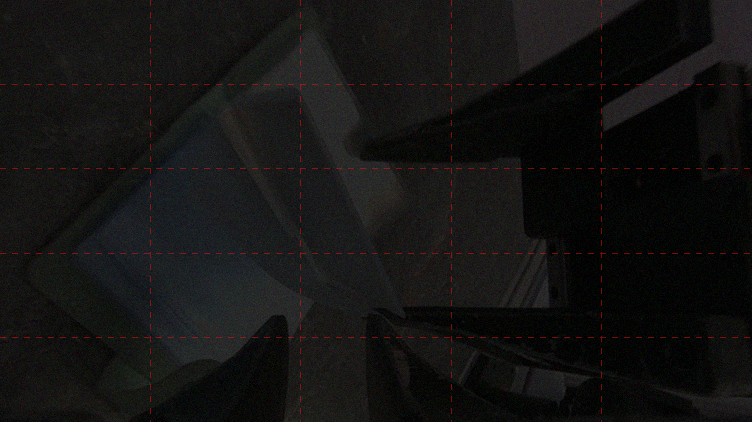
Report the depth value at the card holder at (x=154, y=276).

0.162 meters

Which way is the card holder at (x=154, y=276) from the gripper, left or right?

Left

